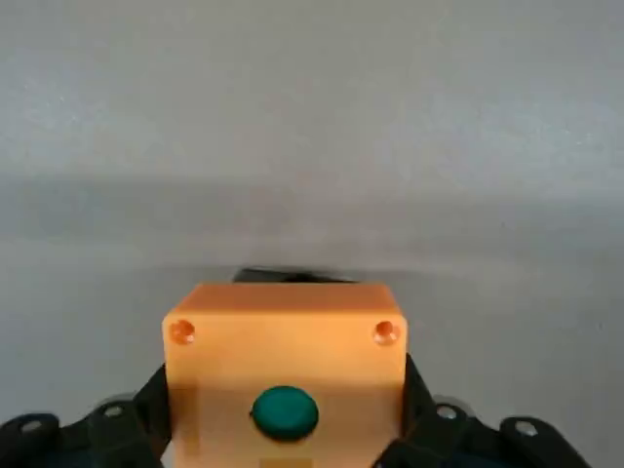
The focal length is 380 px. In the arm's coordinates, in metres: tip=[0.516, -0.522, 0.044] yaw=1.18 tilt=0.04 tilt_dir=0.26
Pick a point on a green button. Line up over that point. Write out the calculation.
Green button: at (283, 411)
Spot straight below the gripper: (293, 362)
Offset right in the picture ≈ -0.002 m
Offset up in the picture ≈ 0.001 m
Picture right, in the arm's axes = (cos(yaw), sin(yaw)) = (cos(1.18), sin(1.18)) = (0.381, 0.925)
Picture up, in the arm's axes = (-sin(yaw), cos(yaw)) = (-0.925, 0.381)
Move = offset right × picture right + offset up × picture up = -0.002 × (0.381, 0.925) + 0.001 × (-0.925, 0.381) = (-0.002, -0.001) m
Goal = tip + move = (0.516, -0.522) + (-0.002, -0.001) = (0.514, -0.523) m
Distance to move = √((-0.002)² + (-0.001)²) = 0.002 m
Lined up already (within 0.02 m)? 0.002 < 0.02, so yes
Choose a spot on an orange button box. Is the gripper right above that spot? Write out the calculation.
Orange button box: at (285, 342)
Spot straight below the gripper: (293, 362)
Offset right in the picture ≈ 0.000 m
Offset up in the picture ≈ 0.025 m
Picture right, in the arm's axes = (cos(yaw), sin(yaw)) = (cos(1.18), sin(1.18)) = (0.381, 0.925)
Picture up, in the arm's axes = (-sin(yaw), cos(yaw)) = (-0.925, 0.381)
Move = offset right × picture right + offset up × picture up = 0.000 × (0.381, 0.925) + 0.025 × (-0.925, 0.381) = (-0.023, 0.010) m
Goal = tip + move = (0.516, -0.522) + (-0.023, 0.010) = (0.493, -0.512) m
Distance to move = √((-0.023)² + 0.010²) = 0.025 m
Lined up (within 0.02 m)? 0.025 ≥ 0.02, so no
